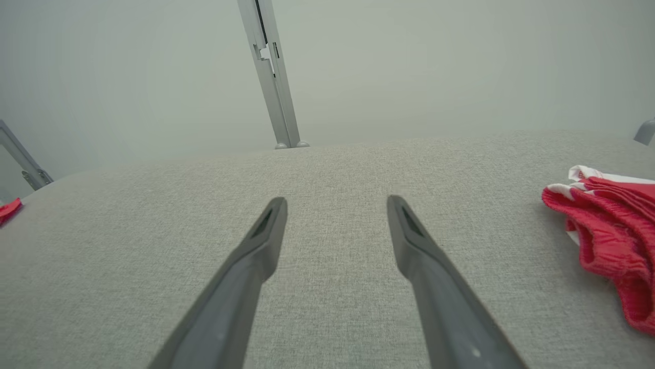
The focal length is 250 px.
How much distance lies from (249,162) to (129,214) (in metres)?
0.170

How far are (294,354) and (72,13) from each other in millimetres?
927

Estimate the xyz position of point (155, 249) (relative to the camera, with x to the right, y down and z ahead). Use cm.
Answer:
(-17.6, 6.7, 25.5)

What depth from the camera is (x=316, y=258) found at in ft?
0.720

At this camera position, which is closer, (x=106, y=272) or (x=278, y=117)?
(x=106, y=272)

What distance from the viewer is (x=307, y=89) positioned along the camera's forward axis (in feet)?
2.142

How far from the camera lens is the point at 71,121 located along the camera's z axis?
79.1 cm

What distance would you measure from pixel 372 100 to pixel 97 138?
903mm

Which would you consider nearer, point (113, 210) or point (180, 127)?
point (113, 210)

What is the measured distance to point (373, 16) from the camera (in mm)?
541

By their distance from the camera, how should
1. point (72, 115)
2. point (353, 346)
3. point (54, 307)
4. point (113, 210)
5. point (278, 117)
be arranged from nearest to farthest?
point (353, 346)
point (54, 307)
point (113, 210)
point (278, 117)
point (72, 115)

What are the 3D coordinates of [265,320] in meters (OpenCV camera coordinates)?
(-0.045, 0.100, 0.183)

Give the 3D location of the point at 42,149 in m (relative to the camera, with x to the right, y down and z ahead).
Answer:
(-1.042, -0.125, 0.875)

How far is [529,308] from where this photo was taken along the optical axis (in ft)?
0.546

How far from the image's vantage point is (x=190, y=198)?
323 mm

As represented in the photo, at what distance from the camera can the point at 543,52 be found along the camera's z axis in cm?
54.0

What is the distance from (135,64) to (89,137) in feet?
1.208

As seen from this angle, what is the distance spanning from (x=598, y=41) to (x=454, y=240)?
0.664 m

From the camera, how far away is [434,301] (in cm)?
6.7

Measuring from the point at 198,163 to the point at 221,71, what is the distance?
0.344 metres

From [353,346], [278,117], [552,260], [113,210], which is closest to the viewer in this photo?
[353,346]

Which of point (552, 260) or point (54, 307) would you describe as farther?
point (54, 307)

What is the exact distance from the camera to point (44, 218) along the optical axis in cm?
34.5
